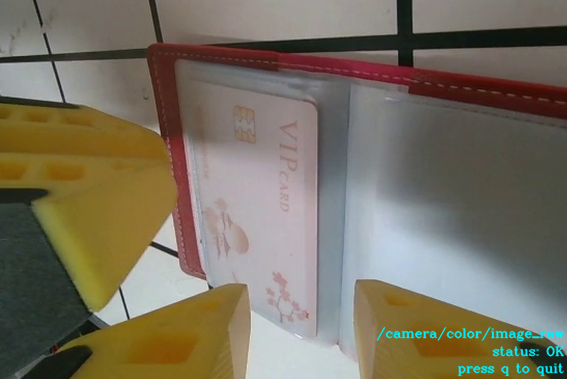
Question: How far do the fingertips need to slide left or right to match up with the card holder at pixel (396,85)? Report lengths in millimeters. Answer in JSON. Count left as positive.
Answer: {"left_mm": -23}

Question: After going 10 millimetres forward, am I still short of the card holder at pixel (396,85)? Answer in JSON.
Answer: {"value": true}

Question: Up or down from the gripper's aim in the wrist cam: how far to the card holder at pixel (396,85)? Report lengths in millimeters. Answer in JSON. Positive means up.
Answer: {"up_mm": 42}

